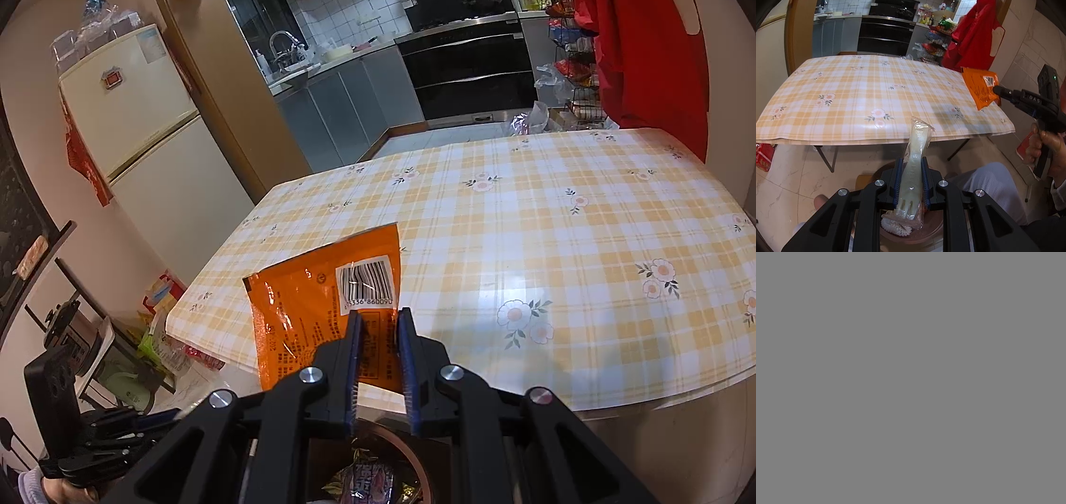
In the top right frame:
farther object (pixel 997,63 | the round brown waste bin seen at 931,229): pixel 997,63
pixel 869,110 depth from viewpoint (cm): 31
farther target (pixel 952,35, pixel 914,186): pixel 952,35
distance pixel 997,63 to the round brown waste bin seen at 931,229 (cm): 126
